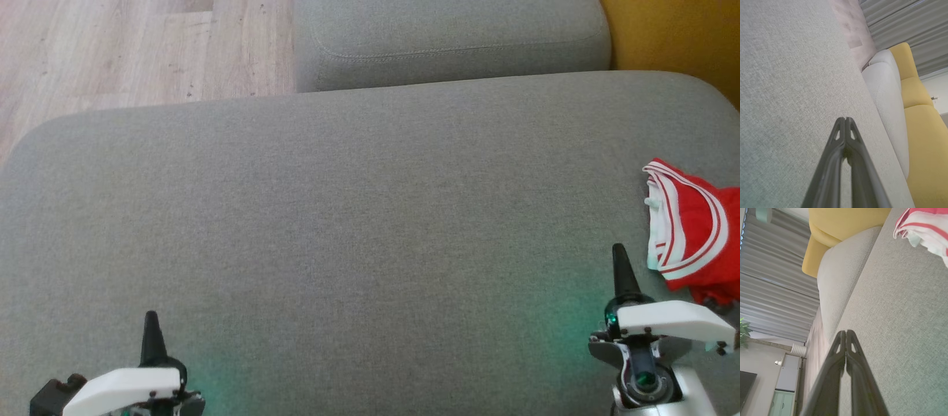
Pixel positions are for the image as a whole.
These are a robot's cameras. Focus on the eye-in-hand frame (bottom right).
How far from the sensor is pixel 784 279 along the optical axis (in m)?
3.488

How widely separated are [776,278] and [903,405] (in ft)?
12.516

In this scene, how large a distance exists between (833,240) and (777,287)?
8.072ft

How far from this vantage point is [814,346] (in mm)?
2762

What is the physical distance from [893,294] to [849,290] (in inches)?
15.17

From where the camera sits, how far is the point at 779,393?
84.19 inches

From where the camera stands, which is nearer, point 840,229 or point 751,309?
point 840,229

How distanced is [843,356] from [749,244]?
3936 millimetres

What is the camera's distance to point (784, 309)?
147.55 inches

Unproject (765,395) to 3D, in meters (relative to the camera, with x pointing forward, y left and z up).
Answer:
(2.297, 1.347, -1.427)

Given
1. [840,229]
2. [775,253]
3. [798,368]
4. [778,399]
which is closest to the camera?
[840,229]

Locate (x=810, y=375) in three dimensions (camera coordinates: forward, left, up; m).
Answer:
(2.281, 0.563, -1.051)

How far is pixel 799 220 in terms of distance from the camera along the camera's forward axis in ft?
10.258

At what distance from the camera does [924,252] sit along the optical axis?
186 millimetres

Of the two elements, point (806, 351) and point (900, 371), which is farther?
point (806, 351)

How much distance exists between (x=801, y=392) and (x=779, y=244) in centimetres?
309.8

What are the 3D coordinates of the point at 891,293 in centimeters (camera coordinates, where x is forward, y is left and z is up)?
(21.7, -7.2, 2.7)

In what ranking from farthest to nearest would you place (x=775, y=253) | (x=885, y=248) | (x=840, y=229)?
1. (x=775, y=253)
2. (x=840, y=229)
3. (x=885, y=248)

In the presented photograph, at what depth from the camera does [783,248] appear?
10.697 ft

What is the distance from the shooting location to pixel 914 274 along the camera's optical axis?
0.188 m

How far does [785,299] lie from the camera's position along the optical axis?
366.8 centimetres

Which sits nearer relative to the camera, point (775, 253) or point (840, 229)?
point (840, 229)

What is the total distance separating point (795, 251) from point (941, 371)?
369.6cm
